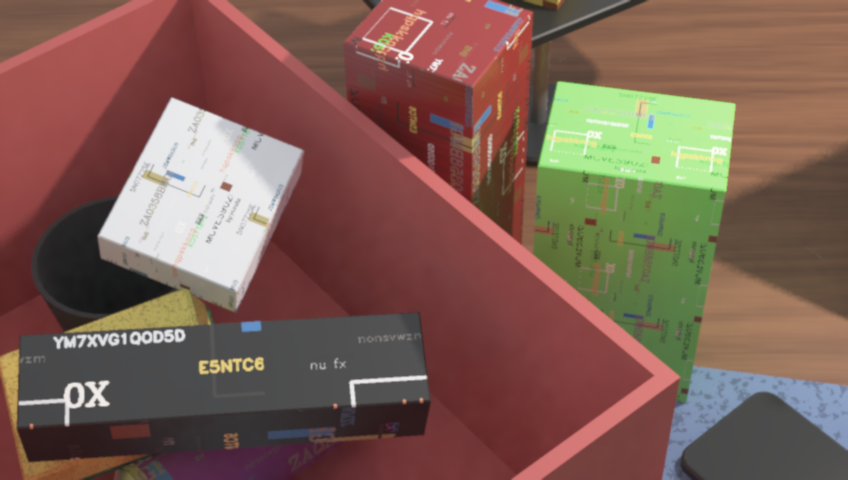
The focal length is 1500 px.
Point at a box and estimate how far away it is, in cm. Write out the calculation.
Location: (201, 204)
Opposite edges: (163, 282), (237, 124)
Apparent size = √((237 − 163)² + (282 − 124)²) = 174 px
True size ≈ 9.1 cm
Distance from the camera = focal length × true size / apparent size = 1500 × 9.1 / 174 = 78.4 cm
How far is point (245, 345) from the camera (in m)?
0.710
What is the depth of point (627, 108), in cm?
76.9
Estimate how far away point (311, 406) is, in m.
0.696
